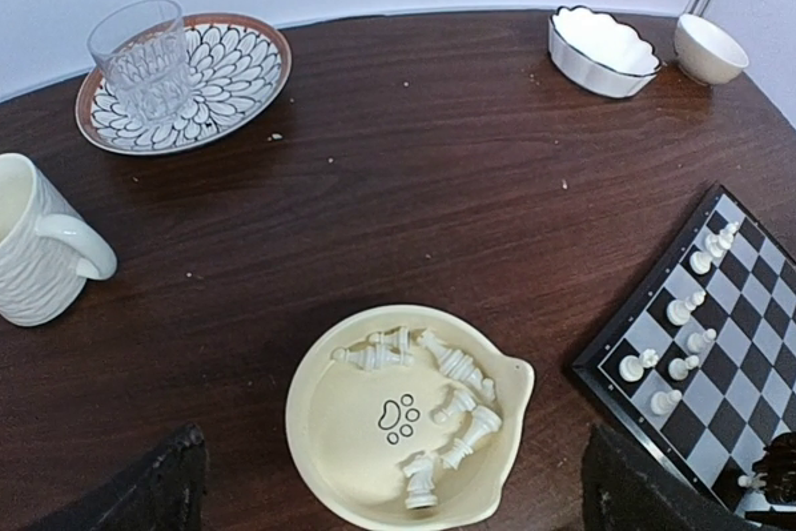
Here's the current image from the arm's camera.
Quick one: fingertip distance to the cream bowl at (350, 441)?
=> ~15.9 cm
left shift needed to align gripper with the board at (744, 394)?
=> no
What's the remaining forward stroke to the patterned plate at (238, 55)?
=> ~38.2 cm
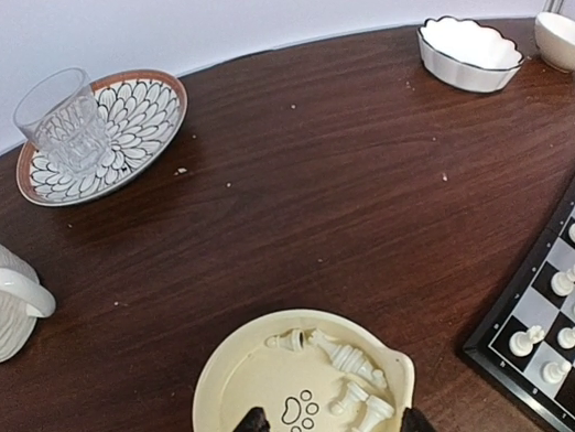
Quick one: fingertip distance to the patterned plate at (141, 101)?
=> ~42.0 cm
left shift needed to align gripper with the cream-white rook at (379, 410)?
=> no
What's the remaining forward stroke to the cream-white rook at (379, 410)?
=> ~8.0 cm
